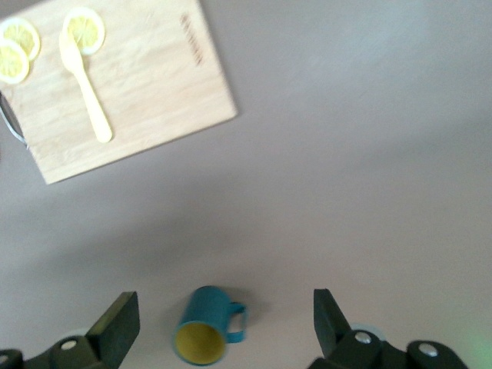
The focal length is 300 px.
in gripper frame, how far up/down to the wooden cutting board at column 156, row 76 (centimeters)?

Go 18.3 centimeters up.

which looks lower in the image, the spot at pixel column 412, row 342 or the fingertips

The spot at pixel column 412, row 342 is lower in the image.

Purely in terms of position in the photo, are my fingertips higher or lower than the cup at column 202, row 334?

In the photo, the fingertips appear higher than the cup at column 202, row 334.

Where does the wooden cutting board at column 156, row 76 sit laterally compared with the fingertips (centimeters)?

That's 11.6 centimeters to the left.

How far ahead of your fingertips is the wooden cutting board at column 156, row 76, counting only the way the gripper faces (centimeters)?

Something like 27.9 centimeters.

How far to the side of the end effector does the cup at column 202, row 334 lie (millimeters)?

About 58 millimeters to the left.

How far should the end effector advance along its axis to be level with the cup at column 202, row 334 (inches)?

11.0 inches in the pointing direction.

